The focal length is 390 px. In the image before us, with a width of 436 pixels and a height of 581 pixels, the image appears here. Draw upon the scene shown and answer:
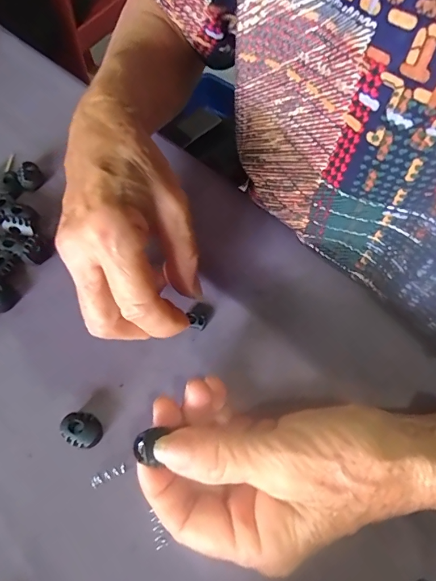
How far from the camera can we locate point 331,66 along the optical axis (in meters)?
0.19

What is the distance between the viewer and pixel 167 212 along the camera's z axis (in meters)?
0.20

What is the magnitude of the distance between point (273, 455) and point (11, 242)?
0.739 ft

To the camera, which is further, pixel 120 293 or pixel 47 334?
pixel 47 334

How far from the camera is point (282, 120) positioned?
247 mm

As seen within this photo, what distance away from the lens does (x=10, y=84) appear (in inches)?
14.98

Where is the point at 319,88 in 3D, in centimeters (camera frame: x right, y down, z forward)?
(5.4, -10.7, 20.9)

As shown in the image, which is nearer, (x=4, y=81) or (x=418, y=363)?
(x=418, y=363)

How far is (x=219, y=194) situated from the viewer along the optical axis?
30.2 centimetres

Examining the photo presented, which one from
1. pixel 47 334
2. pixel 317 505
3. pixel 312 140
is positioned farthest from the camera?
pixel 47 334

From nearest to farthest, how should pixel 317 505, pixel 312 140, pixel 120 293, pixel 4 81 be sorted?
1. pixel 317 505
2. pixel 120 293
3. pixel 312 140
4. pixel 4 81

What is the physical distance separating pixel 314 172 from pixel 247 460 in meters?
0.16

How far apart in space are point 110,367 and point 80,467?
5.7 centimetres

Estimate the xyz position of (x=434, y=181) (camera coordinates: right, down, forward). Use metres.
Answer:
(0.100, -0.051, 0.181)

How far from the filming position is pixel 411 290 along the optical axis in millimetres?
227

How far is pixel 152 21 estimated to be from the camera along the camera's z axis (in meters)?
0.28

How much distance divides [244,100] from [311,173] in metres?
0.08

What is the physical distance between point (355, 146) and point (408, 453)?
0.14 metres

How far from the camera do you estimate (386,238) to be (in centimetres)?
23.0

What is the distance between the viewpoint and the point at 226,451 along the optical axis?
0.543 feet

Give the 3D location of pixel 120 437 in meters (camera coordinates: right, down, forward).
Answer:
(-0.055, 0.084, 0.222)

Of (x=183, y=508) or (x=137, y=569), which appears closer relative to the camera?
(x=183, y=508)

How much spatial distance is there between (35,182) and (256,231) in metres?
0.17
